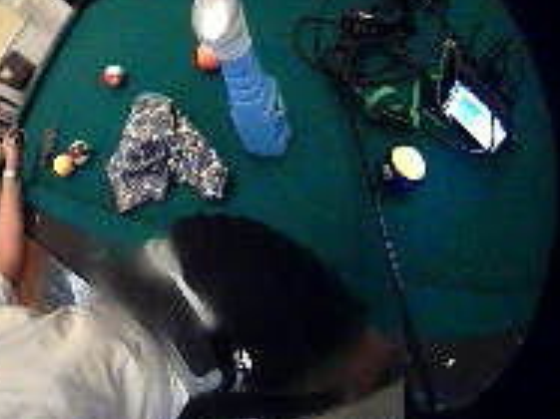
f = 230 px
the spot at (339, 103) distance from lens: 36.8 cm.
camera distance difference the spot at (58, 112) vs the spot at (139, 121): 16.3 cm.
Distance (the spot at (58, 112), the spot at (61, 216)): 47.6 cm.
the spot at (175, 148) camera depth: 34.5 cm.
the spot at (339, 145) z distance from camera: 35.2 cm.
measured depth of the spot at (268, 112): 25.1 cm.
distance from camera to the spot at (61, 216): 33.3 cm.
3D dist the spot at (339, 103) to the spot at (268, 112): 17.2 cm.
